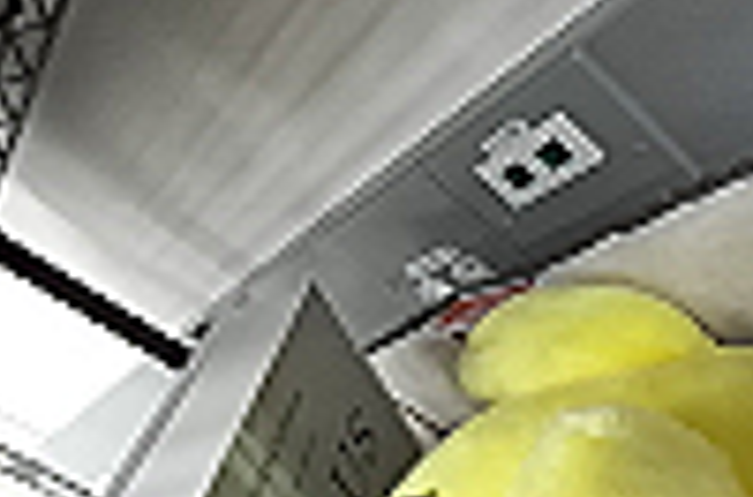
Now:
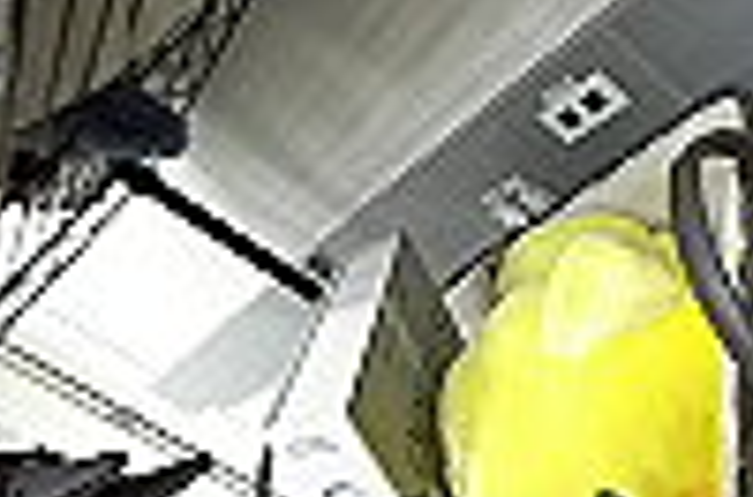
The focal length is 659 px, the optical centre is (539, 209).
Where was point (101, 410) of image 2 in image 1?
[2, 462]
